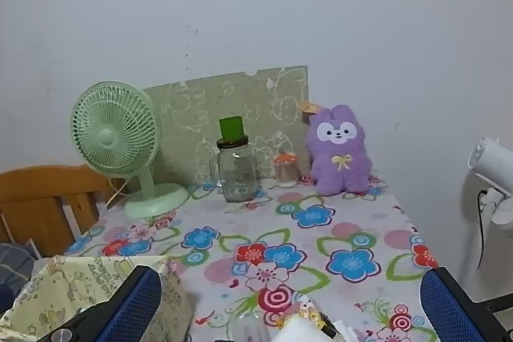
I need the width of the purple plush bunny. [centimeters]
=> approx. 12.3 centimetres
I'd like the distance from the camera to the purple plush bunny. [centimeters]
=> approx. 67.8 centimetres
Compute the depth of the pale yellow cartoon-print fabric box in camera coordinates. [centimeters]
=> approx. 34.7 centimetres
